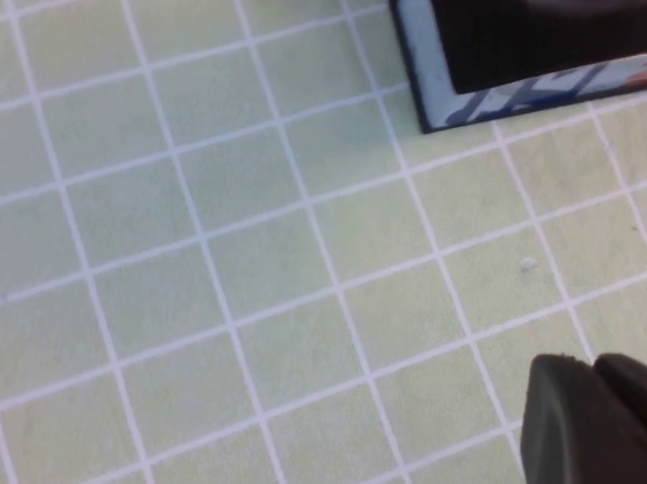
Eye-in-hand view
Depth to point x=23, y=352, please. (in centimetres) 27.4 cm
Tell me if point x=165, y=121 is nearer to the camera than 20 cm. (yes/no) No
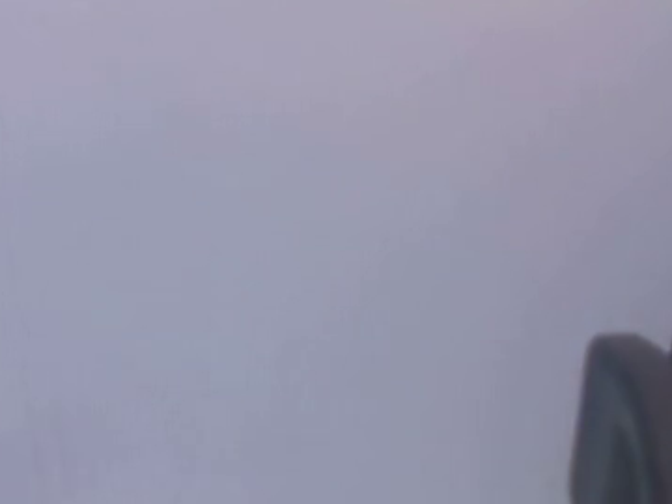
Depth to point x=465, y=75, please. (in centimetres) 75.9 cm
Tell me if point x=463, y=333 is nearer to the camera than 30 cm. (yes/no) No
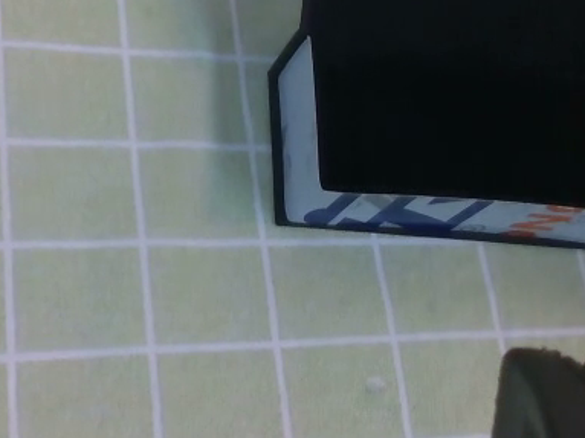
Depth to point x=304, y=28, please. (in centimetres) 34.8 cm
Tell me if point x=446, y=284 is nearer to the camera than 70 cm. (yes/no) Yes
